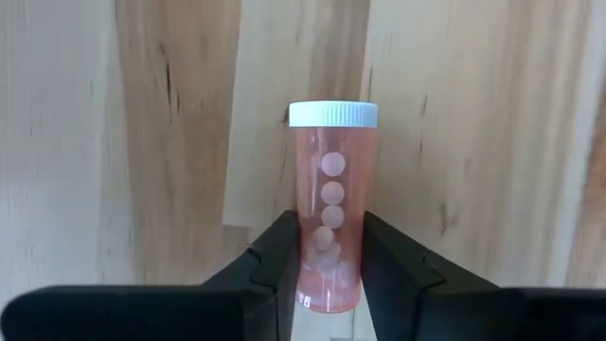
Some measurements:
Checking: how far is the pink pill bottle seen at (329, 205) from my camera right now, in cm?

9.2 centimetres.

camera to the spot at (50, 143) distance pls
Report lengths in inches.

4.2 inches.

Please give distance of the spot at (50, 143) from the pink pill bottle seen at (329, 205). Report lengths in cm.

10.1 centimetres.

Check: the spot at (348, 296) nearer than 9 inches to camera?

Yes.

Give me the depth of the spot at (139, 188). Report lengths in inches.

4.3 inches.

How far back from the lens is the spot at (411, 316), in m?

0.065 metres.

